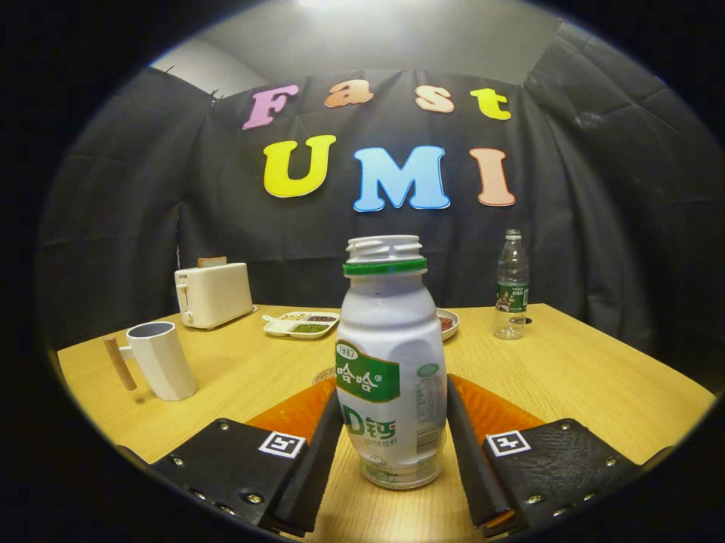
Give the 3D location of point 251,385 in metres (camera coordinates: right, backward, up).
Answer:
(-0.155, -0.274, -0.170)

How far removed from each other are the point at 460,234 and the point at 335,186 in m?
0.508

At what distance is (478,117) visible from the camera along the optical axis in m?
0.771

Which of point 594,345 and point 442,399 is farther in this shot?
point 594,345

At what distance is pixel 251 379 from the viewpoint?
29.4 centimetres

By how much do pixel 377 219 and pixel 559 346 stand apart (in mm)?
728

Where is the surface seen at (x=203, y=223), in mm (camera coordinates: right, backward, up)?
(-794, -1021, 274)

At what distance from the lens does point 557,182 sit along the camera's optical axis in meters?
0.681

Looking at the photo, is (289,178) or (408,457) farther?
(289,178)

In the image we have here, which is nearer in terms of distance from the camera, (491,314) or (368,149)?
(491,314)

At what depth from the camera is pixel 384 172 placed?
85.5 centimetres

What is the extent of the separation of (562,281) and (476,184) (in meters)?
0.535

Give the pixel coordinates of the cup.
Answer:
(164, 360)

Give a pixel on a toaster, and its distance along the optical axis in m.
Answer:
(213, 294), 0.580 m

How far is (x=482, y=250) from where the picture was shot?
2.635ft

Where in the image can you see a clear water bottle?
[511,286]

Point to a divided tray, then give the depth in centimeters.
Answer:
[303,324], 53.4 centimeters

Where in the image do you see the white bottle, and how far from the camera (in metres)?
(390, 369), 0.090 metres

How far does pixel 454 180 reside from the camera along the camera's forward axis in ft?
2.655

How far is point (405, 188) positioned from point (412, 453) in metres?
0.885

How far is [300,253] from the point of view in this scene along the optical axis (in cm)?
93.5

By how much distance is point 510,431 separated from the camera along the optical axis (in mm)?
66

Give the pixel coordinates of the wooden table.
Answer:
[574,362]
